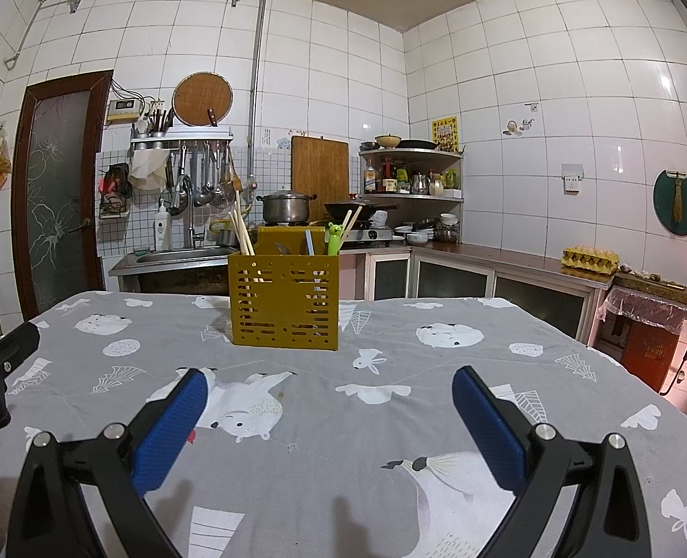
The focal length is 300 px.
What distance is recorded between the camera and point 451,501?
0.509 feet

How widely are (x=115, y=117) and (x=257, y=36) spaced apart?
1.060 m

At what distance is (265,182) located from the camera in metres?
1.727

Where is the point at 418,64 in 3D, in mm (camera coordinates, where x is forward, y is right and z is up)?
(2033, 673, 1845)

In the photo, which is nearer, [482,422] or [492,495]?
[482,422]

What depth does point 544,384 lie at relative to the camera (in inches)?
11.22

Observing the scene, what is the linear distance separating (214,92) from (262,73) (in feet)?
1.190

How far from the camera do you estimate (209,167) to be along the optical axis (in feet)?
4.797

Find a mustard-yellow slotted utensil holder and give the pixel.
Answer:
[284, 303]

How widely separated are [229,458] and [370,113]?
2.361m

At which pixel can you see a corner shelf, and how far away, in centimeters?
(412, 176), 202.6 centimeters

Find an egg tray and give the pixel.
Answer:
[589, 257]

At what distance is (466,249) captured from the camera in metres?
1.611

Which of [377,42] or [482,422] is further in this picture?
[377,42]

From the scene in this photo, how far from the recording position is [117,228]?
1298 millimetres

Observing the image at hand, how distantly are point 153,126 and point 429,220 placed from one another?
1949 mm

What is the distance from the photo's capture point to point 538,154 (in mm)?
1428

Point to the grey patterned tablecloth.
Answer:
(376, 428)

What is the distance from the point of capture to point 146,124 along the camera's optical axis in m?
1.215

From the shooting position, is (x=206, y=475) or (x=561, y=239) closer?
(x=206, y=475)

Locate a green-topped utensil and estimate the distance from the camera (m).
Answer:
[334,237], 0.442 m

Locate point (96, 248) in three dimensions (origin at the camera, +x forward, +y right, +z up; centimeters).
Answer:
(124.7, -138.0, 17.8)
